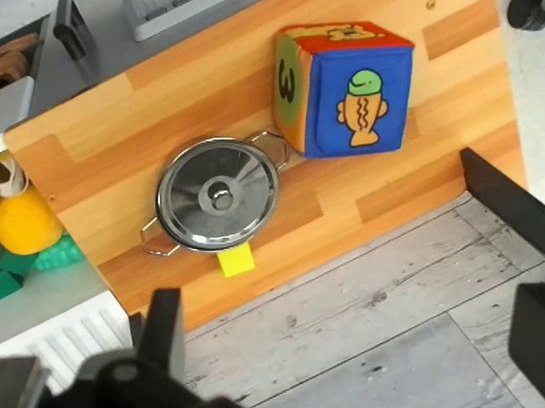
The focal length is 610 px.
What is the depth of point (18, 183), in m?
0.534
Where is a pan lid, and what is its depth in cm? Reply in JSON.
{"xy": [216, 196], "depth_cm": 50.2}
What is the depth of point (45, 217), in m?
0.550
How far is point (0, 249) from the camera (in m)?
0.606
